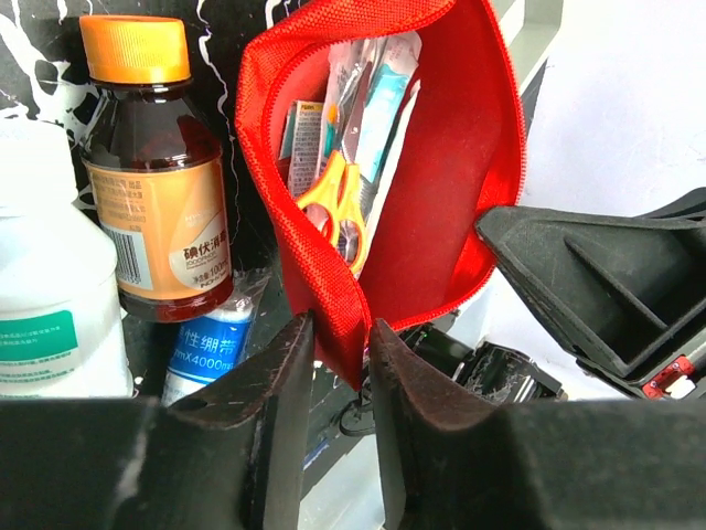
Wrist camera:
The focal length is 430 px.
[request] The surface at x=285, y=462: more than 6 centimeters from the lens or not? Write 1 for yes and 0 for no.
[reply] 1
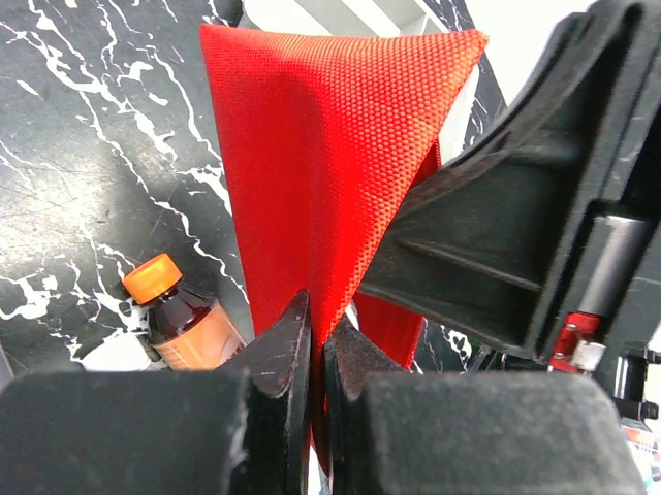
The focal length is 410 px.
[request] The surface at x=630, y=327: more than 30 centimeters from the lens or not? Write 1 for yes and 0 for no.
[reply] 0
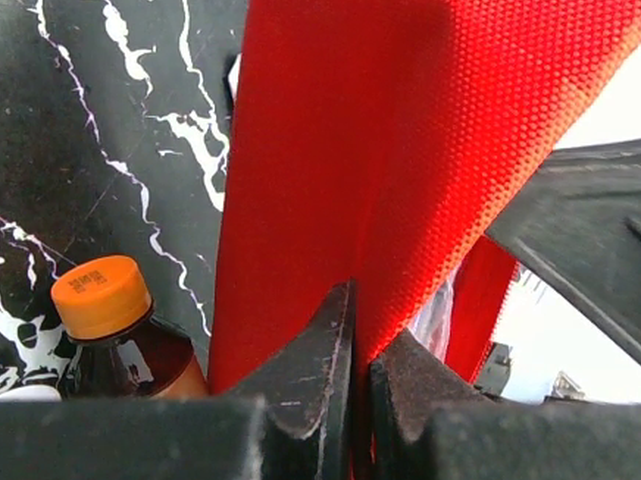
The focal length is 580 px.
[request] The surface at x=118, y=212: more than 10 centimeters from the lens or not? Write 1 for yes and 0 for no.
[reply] 1
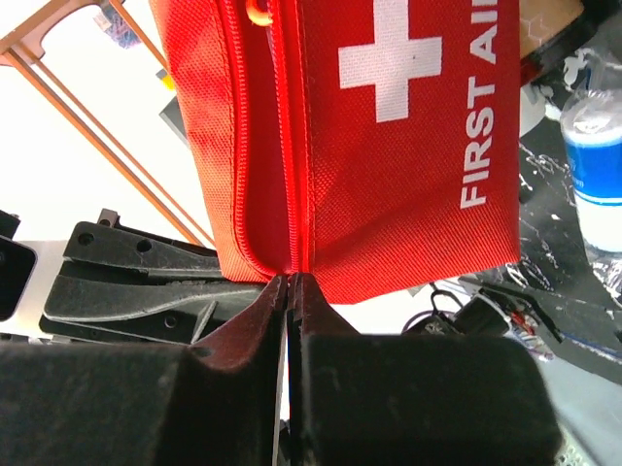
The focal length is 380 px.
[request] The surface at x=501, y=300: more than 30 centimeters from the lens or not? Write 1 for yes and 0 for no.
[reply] 1
